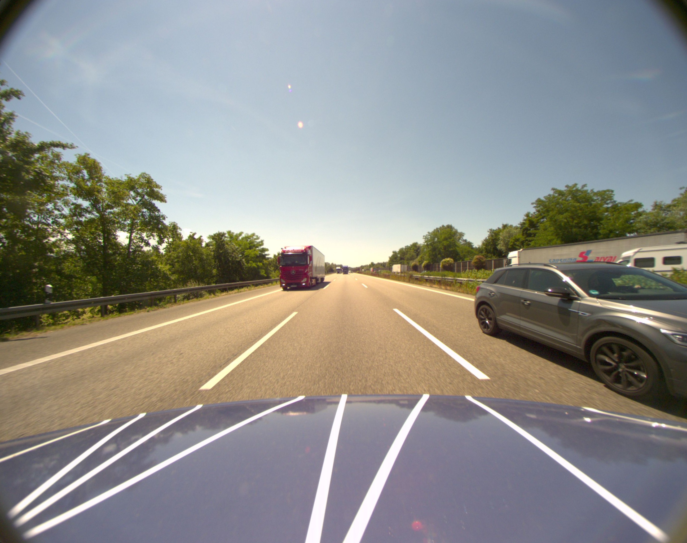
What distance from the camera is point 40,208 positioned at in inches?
476

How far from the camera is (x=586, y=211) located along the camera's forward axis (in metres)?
30.2

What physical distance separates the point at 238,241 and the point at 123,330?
30.0 meters

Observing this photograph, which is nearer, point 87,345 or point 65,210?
point 87,345

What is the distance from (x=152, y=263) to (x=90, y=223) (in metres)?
4.01

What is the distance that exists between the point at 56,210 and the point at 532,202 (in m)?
49.1

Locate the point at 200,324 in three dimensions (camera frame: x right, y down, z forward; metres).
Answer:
(-4.89, 1.68, 8.16)

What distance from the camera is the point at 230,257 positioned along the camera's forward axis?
95.0 feet

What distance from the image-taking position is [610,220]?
29.2 metres

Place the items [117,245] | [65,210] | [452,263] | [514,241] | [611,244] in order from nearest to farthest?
[65,210]
[117,245]
[611,244]
[514,241]
[452,263]

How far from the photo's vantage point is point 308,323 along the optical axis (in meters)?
7.69

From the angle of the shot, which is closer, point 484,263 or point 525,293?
point 525,293

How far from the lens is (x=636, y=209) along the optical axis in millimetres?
30571

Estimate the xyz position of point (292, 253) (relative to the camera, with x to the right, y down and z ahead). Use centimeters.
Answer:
(-448, -176, 2053)

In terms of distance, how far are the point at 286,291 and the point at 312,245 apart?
203 inches

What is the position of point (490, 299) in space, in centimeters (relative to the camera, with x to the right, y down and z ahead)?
(338, 59, 561)

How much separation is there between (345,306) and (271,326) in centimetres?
430

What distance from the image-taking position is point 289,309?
10.7 metres

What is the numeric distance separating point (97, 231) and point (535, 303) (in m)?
19.5

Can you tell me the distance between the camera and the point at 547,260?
24508 mm

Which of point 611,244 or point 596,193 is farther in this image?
point 596,193

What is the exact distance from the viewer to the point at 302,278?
20275 mm

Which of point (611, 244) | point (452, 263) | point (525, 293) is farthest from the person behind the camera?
point (452, 263)
